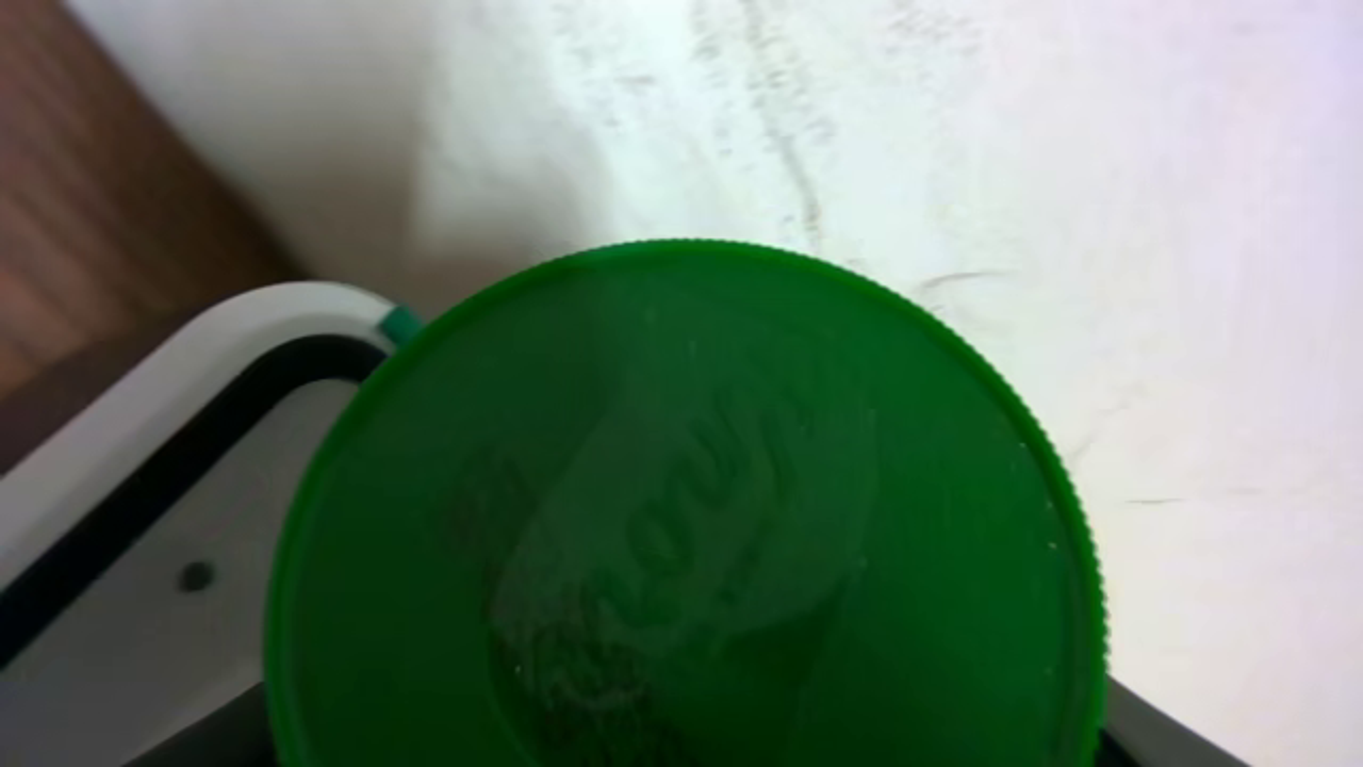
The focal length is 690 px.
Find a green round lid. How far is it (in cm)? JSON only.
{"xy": [688, 533], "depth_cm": 7.2}
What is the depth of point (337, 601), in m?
0.065
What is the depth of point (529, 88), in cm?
14.6
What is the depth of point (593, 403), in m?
0.074
